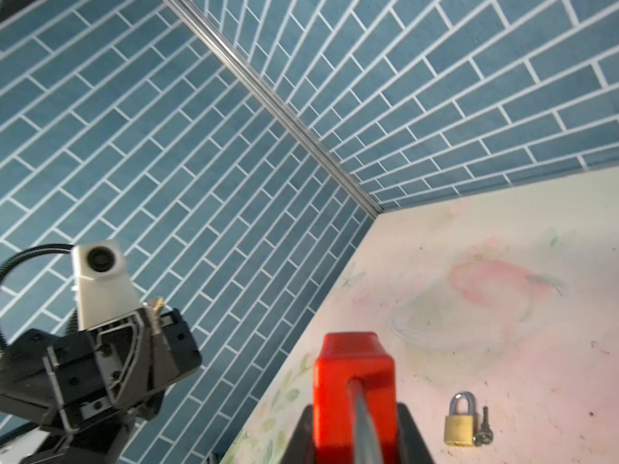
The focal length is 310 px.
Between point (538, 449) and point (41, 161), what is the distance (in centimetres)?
90.3

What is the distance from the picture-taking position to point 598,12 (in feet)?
0.968

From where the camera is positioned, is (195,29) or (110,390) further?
(195,29)

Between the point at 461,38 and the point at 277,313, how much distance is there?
0.686 meters

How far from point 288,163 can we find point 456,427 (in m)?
0.705

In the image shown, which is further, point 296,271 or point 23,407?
point 296,271

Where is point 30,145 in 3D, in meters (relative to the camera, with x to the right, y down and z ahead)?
(-0.529, -0.155, 0.685)

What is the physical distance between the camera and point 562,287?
1.041ft

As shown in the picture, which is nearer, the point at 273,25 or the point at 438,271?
the point at 438,271

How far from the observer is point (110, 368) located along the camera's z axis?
0.884 ft

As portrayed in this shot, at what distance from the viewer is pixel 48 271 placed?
680mm

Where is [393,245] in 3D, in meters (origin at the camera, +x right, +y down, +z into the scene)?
(0.202, 0.031, 0.696)

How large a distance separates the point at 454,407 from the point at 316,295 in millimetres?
557

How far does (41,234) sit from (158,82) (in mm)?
379

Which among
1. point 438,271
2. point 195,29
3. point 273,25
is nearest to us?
point 438,271

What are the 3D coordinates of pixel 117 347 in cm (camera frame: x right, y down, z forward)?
(-15.5, 9.0, 27.5)

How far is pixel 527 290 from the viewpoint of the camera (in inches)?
13.79

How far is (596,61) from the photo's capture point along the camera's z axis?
32.5 centimetres

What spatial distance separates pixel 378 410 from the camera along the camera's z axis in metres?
0.073

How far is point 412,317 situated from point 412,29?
0.421 m

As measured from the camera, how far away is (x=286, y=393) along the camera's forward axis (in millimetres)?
659

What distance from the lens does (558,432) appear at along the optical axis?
0.785 feet

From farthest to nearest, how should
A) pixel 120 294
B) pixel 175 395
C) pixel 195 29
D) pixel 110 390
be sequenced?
pixel 195 29
pixel 175 395
pixel 120 294
pixel 110 390
